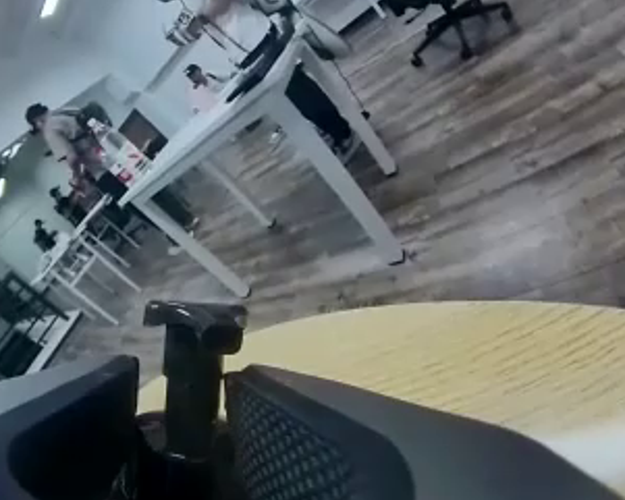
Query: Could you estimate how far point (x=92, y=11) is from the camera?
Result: Around 3810 millimetres
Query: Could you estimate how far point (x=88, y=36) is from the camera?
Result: Around 4196 millimetres
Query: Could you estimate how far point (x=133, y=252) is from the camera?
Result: Around 3995 millimetres
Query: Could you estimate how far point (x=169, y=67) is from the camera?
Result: Around 4798 millimetres
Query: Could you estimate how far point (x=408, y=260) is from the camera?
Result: Around 1367 millimetres
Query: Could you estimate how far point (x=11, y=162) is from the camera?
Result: Around 4159 millimetres
